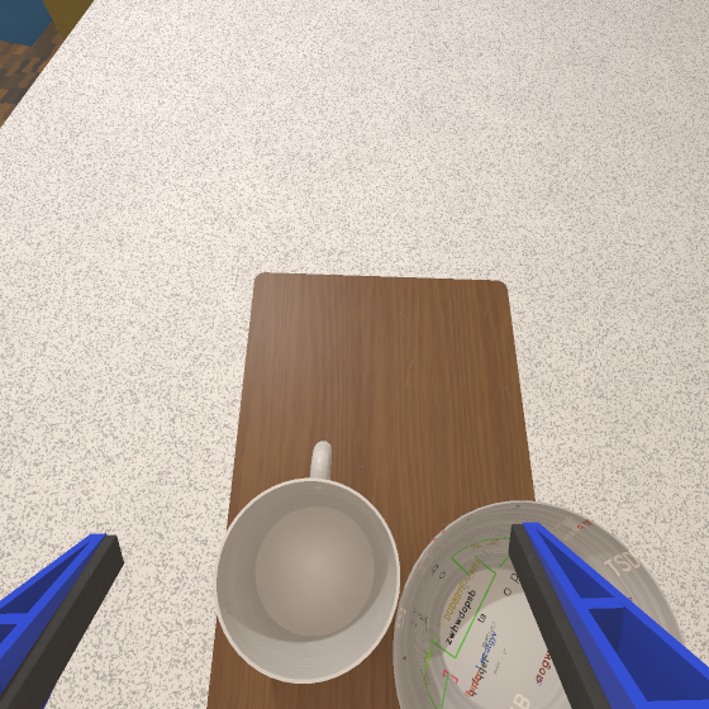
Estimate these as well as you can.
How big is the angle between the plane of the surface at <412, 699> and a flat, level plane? 64 deg
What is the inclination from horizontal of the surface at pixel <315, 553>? 0 deg
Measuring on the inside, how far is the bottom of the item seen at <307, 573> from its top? 4.0 inches
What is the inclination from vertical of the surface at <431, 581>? 35 deg
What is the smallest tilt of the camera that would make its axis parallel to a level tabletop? 67 deg
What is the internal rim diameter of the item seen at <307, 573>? 3.2 inches
